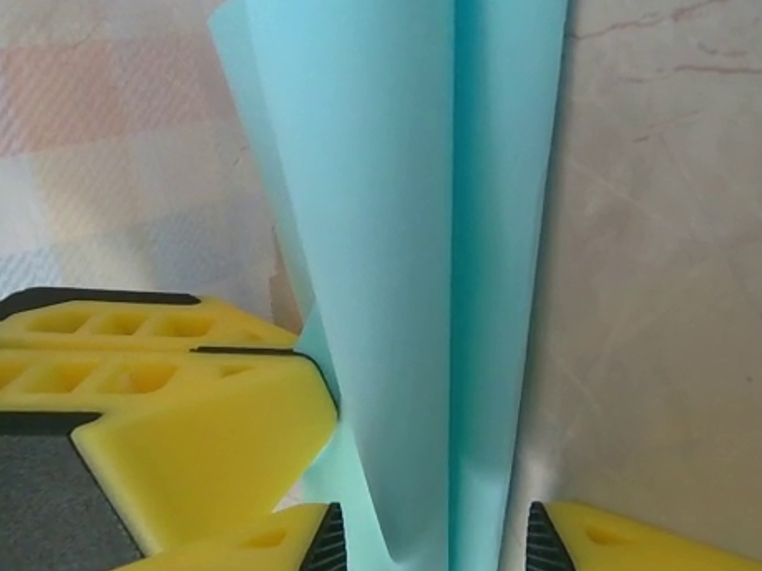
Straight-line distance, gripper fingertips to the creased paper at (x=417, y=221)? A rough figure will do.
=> approx 5 cm
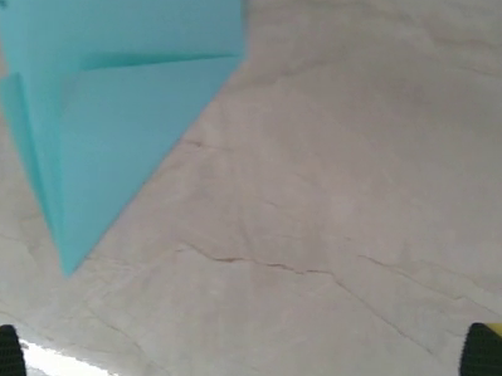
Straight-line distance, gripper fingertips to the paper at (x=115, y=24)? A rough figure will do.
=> approx 17 cm
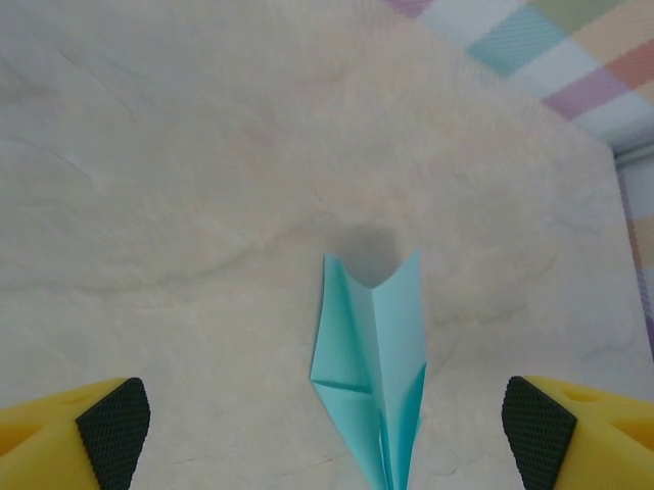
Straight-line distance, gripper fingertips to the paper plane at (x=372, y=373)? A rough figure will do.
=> approx 21 cm
